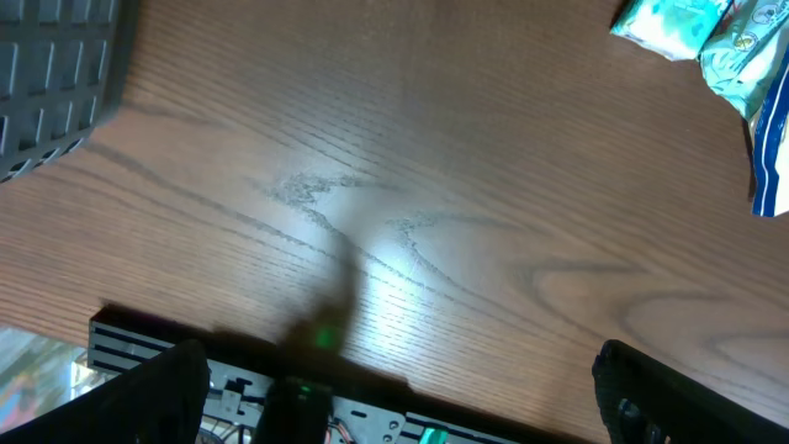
Aligning the fingers with the snack bag seen at (x=670, y=25), as seen in the wrist camera, takes a vertical move of 0.074 m up.
In the gripper's forward direction, the gap from the tips to the snack bag seen at (x=670, y=25) measures 0.202 m.
Centering the tool tip on the snack bag seen at (x=670, y=25) calls for a sideways translation of 0.167 m right.
